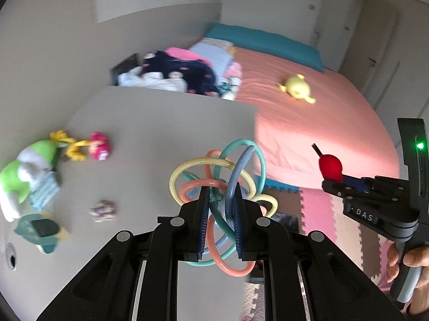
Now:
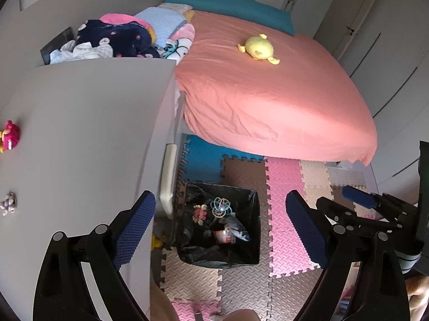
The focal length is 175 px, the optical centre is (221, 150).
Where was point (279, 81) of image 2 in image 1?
[316, 119]
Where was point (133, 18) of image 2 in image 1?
[197, 56]
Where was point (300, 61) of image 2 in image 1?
[331, 98]
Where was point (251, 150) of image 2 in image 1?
[289, 181]
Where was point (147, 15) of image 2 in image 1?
[200, 51]
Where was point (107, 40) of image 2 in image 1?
[178, 74]
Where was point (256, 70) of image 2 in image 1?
[297, 109]
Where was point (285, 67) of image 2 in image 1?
[321, 106]
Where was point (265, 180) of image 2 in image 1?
[300, 209]
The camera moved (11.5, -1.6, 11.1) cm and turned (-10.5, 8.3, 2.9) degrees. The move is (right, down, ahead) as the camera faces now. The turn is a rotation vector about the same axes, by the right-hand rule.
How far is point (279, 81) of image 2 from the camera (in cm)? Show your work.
Match in image 1: (316, 119)
Lens distortion: too large to triangulate
Depth: about 88.1 cm
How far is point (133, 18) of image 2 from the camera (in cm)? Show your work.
Match in image 1: (197, 56)
Lens distortion: too large to triangulate
Depth: about 45.7 cm
